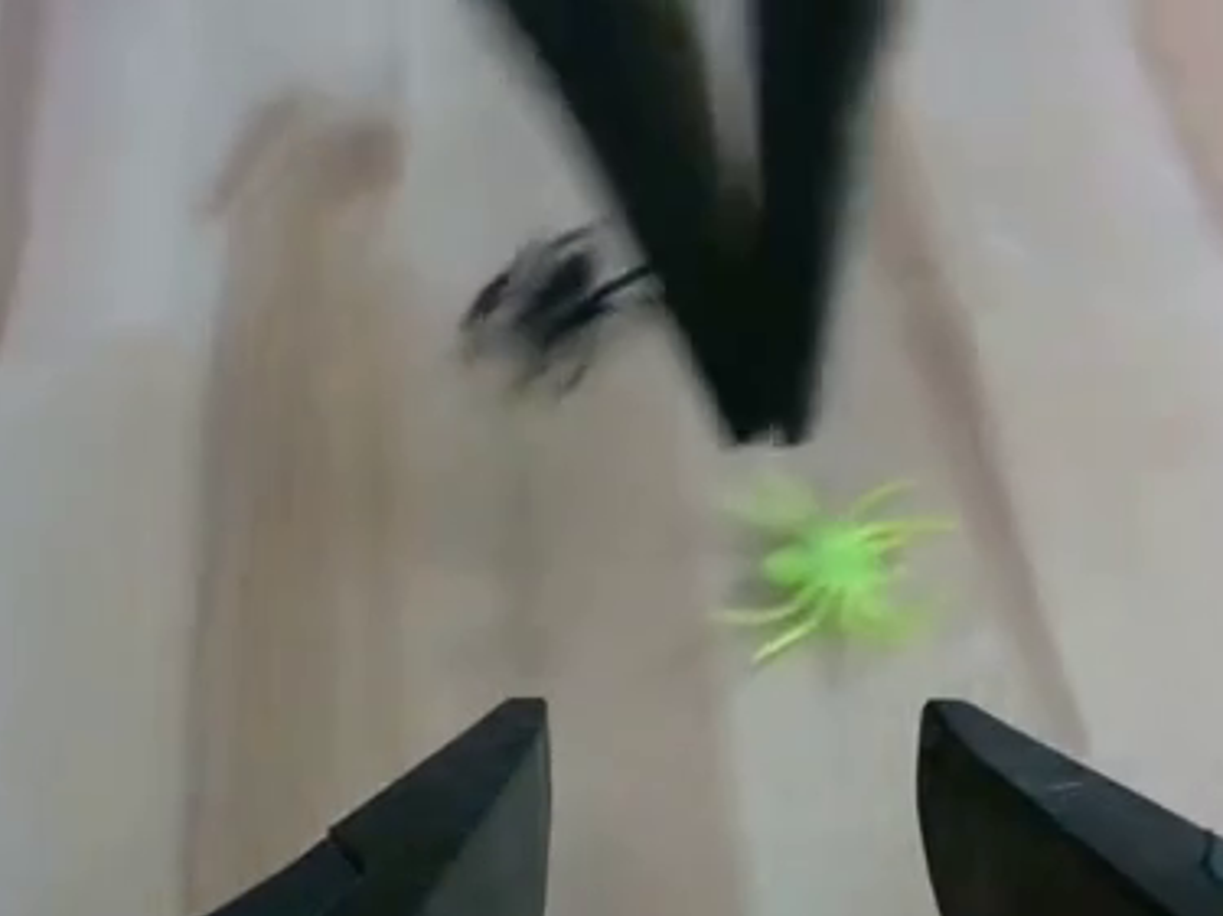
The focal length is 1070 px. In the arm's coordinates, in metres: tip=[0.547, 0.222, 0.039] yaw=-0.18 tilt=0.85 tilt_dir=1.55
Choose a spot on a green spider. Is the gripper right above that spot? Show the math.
Green spider: at (836, 568)
Spot straight below the gripper: (782, 837)
Offset right in the image ~ 0.009 m
Offset up in the image ~ 0.038 m
Image right, in the arm's axes = (cos(yaw), sin(yaw)) = (cos(-0.18), sin(-0.18)) = (0.984, -0.179)
Image up, in the arm's axes = (-sin(yaw), cos(yaw)) = (0.179, 0.984)
Move = offset right * image right + offset up * image up = 0.009 * (0.984, -0.179) + 0.038 * (0.179, 0.984) = (0.016, 0.036) m
New position = tip + move = (0.547, 0.222) + (0.016, 0.036) = (0.563, 0.258) m
Distance to move = sqrt(0.016**2 + 0.036**2) = 0.039 m
Lined up (within 0.02 m)? 0.039 >= 0.02, so no
